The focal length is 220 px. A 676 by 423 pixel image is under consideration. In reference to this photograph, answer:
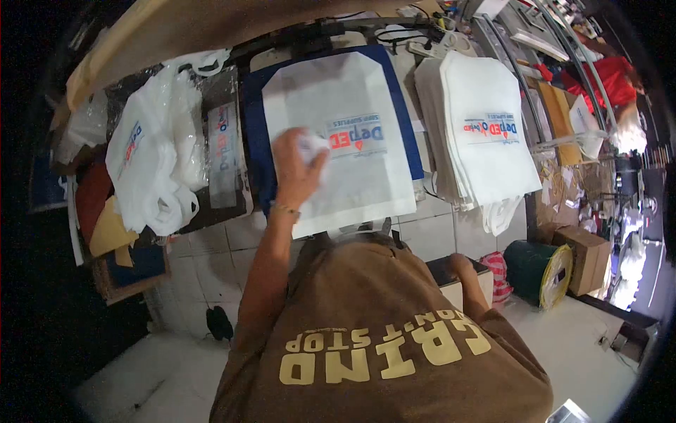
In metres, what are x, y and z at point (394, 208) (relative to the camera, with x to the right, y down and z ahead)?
(0.098, -0.009, 0.475)

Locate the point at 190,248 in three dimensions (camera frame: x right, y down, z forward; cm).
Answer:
(-114.3, 25.7, 123.0)

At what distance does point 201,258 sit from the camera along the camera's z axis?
126.7cm

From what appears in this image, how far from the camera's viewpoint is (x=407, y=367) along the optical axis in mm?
174

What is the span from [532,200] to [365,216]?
1690mm

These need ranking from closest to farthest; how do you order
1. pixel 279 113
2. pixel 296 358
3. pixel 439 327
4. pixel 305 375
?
pixel 305 375 < pixel 296 358 < pixel 439 327 < pixel 279 113

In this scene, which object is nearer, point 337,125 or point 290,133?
point 290,133

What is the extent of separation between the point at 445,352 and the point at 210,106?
835mm

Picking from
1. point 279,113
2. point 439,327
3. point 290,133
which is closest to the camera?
point 439,327

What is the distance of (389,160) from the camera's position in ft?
1.517

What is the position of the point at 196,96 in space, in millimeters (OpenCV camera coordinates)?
(-513, -387, 509)

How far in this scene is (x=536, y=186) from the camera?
477mm

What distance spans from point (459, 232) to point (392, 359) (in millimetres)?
1378

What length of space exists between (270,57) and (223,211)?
0.526 metres

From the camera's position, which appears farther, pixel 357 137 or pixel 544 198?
pixel 544 198

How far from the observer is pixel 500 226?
565mm

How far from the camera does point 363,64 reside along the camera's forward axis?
1.435 feet

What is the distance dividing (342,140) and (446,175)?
0.297 metres

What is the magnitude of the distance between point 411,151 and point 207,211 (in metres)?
0.609

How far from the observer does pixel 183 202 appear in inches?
19.56

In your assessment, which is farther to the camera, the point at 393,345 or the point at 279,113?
the point at 279,113

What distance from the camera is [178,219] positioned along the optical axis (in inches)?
17.24

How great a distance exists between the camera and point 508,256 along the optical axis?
1236 mm
